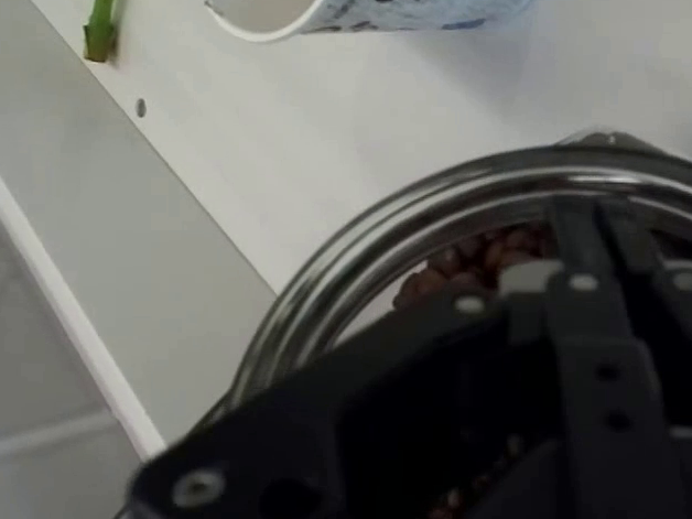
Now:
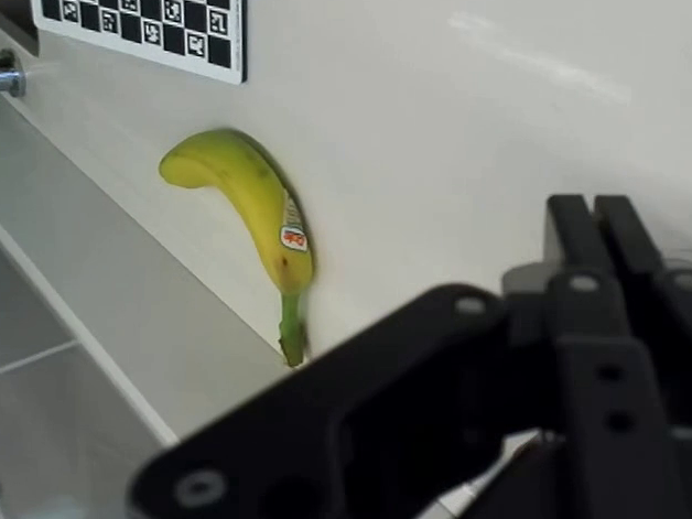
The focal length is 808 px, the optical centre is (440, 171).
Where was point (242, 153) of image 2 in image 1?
out of view
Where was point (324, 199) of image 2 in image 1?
out of view
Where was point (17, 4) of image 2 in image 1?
out of view
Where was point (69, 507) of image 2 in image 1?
out of view
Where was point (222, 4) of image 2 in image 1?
out of view
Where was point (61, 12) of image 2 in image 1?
out of view
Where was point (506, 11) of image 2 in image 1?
out of view
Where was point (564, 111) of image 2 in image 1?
out of view
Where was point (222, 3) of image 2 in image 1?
out of view
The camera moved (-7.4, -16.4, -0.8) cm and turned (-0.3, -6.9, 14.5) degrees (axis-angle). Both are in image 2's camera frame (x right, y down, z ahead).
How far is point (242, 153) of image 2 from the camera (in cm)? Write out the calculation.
Same point in image 1: out of view, so can't triangulate
Depth by eye ~ 55.4 cm
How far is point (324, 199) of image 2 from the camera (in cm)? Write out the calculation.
Same point in image 1: out of view, so can't triangulate
Depth by eye ~ 52.8 cm
